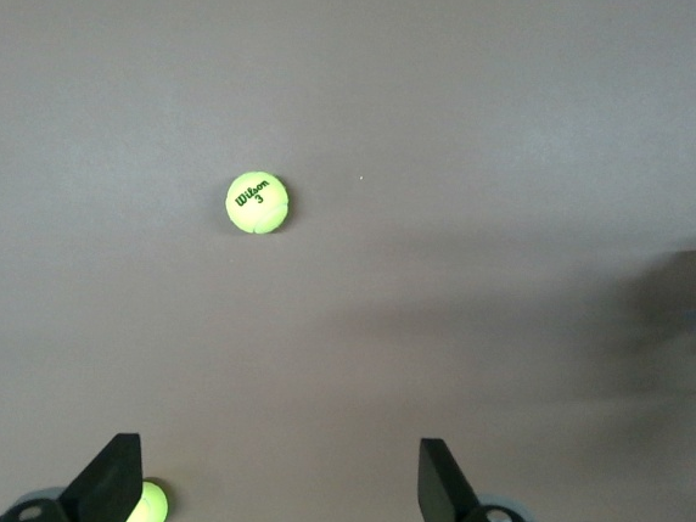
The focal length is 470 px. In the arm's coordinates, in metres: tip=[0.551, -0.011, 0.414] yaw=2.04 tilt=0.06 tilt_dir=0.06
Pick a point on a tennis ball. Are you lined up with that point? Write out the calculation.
Tennis ball: at (256, 201)
Spot straight below the gripper: (310, 289)
Error right in the picture ≈ -0.054 m
Error up in the picture ≈ 0.104 m
Picture right, in the arm's axes = (cos(yaw), sin(yaw)) = (cos(2.04), sin(2.04)) = (-0.452, 0.892)
Picture up, in the arm's axes = (-sin(yaw), cos(yaw)) = (-0.892, -0.452)
Move = error right × picture right + error up × picture up = -0.054 × (-0.452, 0.892) + 0.104 × (-0.892, -0.452) = (-0.068, -0.095) m
Target = tip + move = (0.551, -0.011) + (-0.068, -0.095) = (0.483, -0.106) m
Distance to move = √((-0.068)² + (-0.095)²) = 0.117 m
Lined up (within 0.02 m)? 0.117 ≥ 0.02, so no
